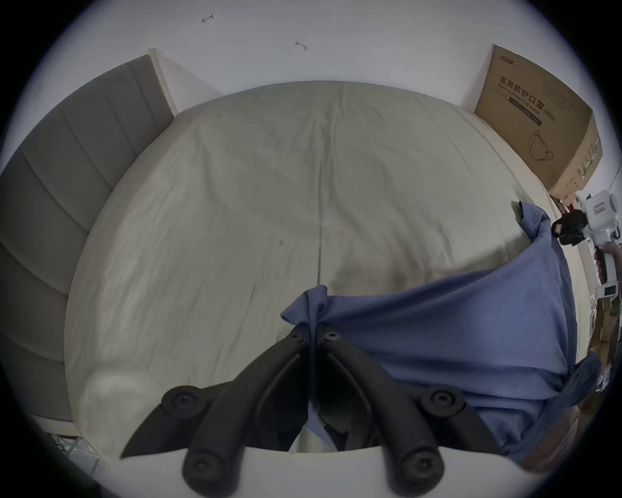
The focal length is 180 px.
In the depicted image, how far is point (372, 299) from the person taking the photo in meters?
0.144

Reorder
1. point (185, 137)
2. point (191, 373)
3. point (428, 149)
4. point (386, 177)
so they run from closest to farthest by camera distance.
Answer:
point (191, 373) < point (386, 177) < point (428, 149) < point (185, 137)

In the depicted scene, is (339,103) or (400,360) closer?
(400,360)

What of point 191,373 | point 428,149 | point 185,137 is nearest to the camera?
point 191,373

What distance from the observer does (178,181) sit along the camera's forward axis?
0.243 meters

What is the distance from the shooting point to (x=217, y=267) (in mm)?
168

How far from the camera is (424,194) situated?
204mm

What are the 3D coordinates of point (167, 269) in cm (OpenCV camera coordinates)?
(-16.6, 2.3, 16.9)

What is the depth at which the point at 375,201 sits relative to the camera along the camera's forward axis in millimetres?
199

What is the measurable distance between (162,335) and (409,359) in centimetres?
23.9

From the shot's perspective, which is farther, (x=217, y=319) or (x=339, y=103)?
(x=339, y=103)

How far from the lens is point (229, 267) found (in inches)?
6.60

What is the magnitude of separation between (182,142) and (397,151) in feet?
1.542

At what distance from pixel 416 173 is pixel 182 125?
65.7cm

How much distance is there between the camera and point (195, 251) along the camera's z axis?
178 mm

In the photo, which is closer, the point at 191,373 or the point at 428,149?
the point at 191,373

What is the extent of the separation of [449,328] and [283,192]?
231mm

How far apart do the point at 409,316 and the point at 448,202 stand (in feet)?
0.544

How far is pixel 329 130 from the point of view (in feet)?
0.927

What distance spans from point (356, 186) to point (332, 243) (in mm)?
87

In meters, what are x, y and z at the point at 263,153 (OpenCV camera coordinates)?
(-0.074, -0.150, 0.255)

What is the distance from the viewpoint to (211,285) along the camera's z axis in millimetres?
160

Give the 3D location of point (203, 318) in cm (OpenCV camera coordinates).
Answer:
(-10.0, 6.4, 14.5)
